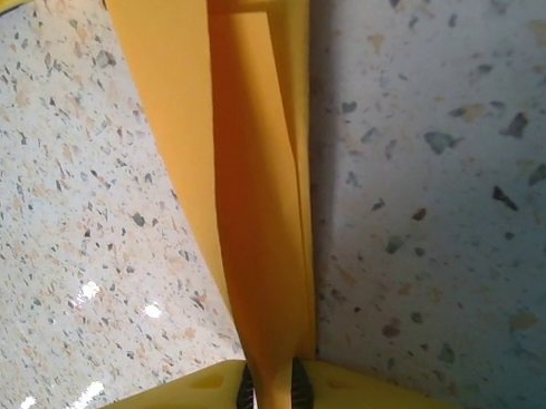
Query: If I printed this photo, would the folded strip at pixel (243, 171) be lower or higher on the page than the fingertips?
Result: In the photo, the folded strip at pixel (243, 171) appears higher than the fingertips.
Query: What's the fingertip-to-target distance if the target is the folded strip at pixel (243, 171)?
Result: Something like 4.6 cm.
